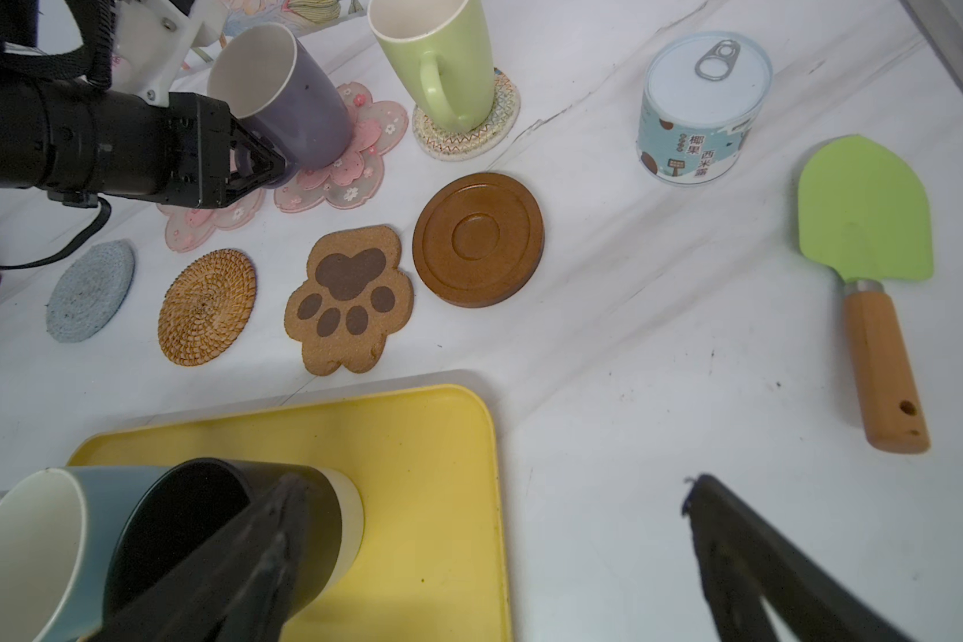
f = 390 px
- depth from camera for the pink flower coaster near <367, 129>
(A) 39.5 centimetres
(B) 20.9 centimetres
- (A) 39.5 centimetres
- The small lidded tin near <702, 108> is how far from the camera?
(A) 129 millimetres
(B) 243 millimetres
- (B) 243 millimetres
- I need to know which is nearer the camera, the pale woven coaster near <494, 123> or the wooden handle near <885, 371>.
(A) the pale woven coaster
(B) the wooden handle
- (B) the wooden handle
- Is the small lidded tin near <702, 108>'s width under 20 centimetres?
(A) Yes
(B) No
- (A) Yes
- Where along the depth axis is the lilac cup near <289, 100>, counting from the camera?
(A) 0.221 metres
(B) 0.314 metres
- (B) 0.314 metres
